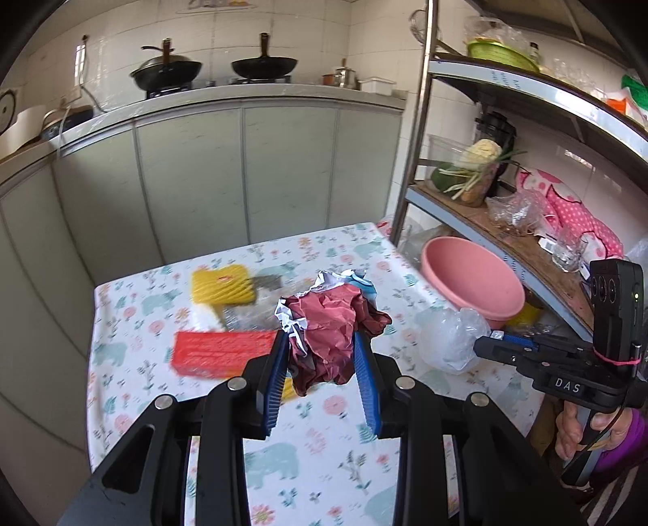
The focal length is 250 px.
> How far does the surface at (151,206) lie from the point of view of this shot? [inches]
It's roughly 29.6 inches from the lens.
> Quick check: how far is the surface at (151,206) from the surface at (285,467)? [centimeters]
I get 94.2 centimeters.
